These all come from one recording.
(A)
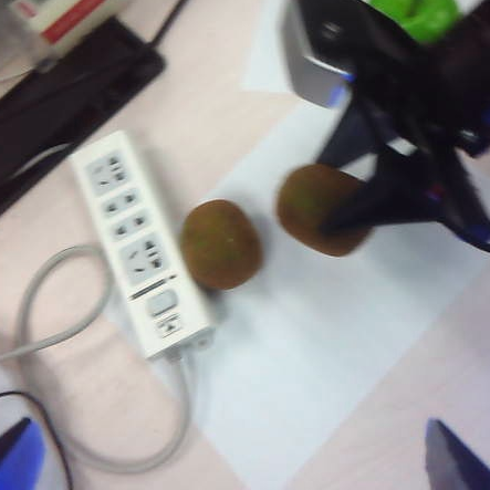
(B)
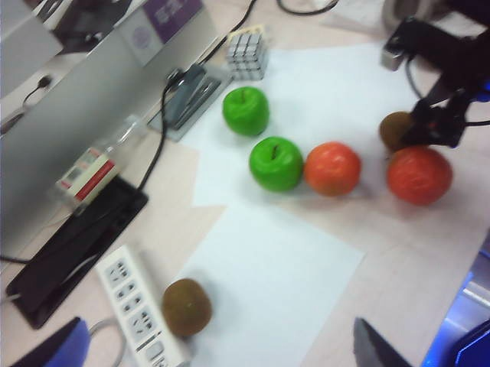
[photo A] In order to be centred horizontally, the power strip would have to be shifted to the right.
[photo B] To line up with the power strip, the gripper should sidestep left.
